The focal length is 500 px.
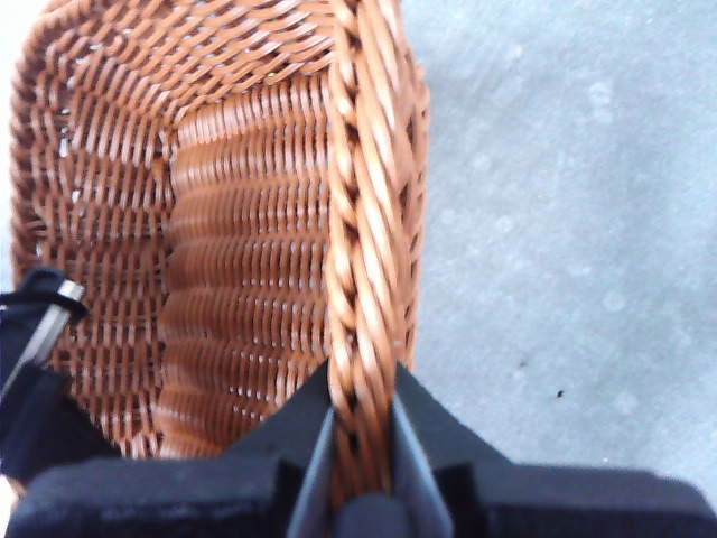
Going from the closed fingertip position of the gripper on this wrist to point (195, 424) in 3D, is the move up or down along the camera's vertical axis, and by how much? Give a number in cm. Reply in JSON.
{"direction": "down", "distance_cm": 4.4}

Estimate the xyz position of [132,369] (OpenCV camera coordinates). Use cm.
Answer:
(-11.2, 4.9, 24.1)

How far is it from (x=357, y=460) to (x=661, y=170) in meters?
0.267

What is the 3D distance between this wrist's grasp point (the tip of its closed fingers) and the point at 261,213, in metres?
0.112

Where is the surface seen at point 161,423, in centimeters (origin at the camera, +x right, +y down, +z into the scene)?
(-9.7, 7.3, 23.9)

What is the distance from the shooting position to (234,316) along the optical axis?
0.222 metres

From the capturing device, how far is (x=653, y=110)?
0.952 ft

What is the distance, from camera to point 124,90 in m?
0.231

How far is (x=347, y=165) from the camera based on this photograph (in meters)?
0.102

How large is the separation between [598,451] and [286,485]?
9.97 inches

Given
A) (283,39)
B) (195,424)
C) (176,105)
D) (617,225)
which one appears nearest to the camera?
(283,39)

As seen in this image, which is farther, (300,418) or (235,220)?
(235,220)

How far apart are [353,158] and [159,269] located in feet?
0.610

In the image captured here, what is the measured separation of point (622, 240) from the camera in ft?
0.934

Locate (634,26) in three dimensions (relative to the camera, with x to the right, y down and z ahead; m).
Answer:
(0.158, -0.143, 0.300)

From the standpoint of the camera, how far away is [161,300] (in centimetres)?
25.5

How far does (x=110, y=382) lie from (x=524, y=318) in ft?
0.721

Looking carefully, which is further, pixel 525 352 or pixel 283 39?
pixel 525 352

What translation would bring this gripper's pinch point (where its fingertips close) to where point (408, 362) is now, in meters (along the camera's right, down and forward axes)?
(0.013, 0.004, 0.027)

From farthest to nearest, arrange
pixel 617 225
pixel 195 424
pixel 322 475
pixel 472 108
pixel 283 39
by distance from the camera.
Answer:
pixel 472 108, pixel 617 225, pixel 195 424, pixel 283 39, pixel 322 475

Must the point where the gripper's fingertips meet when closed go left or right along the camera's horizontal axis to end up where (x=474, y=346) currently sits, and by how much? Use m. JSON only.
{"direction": "right", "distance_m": 0.064}

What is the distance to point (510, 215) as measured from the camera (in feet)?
1.003

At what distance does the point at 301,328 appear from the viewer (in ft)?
0.650

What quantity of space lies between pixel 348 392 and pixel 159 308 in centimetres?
18.5

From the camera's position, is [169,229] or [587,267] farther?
[587,267]

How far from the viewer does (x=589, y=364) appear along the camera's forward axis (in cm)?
28.0

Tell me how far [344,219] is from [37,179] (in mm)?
175
